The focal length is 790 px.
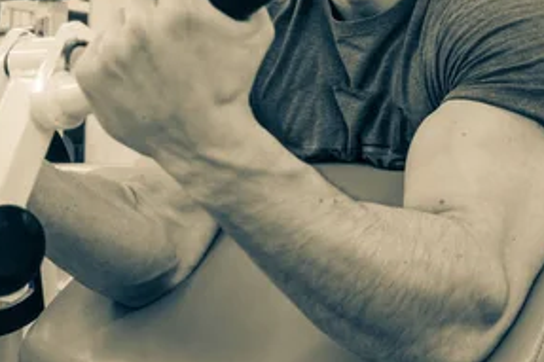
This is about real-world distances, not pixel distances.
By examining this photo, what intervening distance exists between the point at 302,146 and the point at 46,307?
38 cm

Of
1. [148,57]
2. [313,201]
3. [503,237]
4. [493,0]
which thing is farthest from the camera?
[493,0]

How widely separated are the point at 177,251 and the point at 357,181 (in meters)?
0.22

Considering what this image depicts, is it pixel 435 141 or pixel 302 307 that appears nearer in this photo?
pixel 302 307

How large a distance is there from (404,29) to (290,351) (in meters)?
0.41

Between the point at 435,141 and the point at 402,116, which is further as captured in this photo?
the point at 402,116

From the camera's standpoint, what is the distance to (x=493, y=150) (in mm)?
726

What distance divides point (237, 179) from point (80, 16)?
3044 millimetres

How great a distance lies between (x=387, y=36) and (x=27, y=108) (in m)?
0.52

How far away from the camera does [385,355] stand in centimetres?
66

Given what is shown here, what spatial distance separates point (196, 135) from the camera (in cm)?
54

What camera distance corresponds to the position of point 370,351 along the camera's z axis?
2.17 feet

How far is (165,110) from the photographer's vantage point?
1.72 ft

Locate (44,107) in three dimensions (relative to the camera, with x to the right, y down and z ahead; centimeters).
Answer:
(-16, -5, 56)

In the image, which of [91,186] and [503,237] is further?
[91,186]

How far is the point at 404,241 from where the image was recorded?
0.63 m

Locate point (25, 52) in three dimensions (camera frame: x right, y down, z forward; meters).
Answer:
(-0.18, -0.10, 0.60)

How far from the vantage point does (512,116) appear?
74 centimetres

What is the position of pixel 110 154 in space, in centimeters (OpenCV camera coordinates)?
(-116, -20, 588)

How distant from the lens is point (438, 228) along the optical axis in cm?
66

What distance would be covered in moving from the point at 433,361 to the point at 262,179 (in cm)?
22

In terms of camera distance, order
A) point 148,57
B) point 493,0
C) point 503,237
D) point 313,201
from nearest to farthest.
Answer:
point 148,57, point 313,201, point 503,237, point 493,0

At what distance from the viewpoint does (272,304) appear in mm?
835
